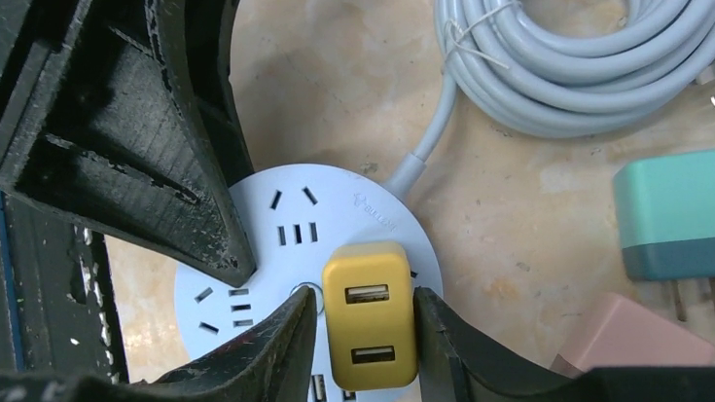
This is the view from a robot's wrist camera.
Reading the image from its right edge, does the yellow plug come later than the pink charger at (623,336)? yes
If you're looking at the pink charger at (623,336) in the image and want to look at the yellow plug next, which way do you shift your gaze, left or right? left
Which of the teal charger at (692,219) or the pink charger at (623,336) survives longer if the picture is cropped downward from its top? the pink charger
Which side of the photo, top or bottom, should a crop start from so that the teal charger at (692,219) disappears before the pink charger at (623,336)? top
